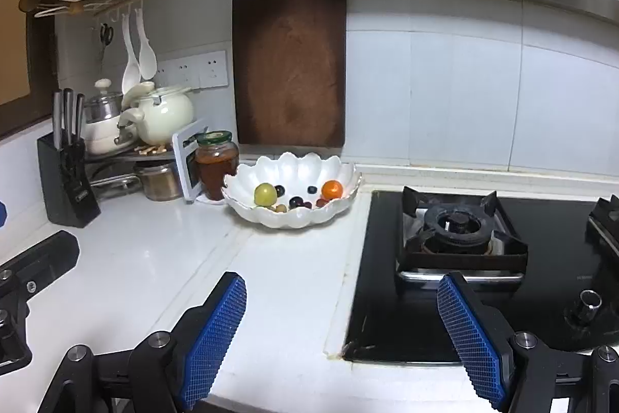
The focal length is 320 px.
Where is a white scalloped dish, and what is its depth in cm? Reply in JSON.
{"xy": [293, 172], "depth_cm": 73.6}
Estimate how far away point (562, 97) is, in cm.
59.4
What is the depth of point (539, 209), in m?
0.601
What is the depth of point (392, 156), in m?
0.733
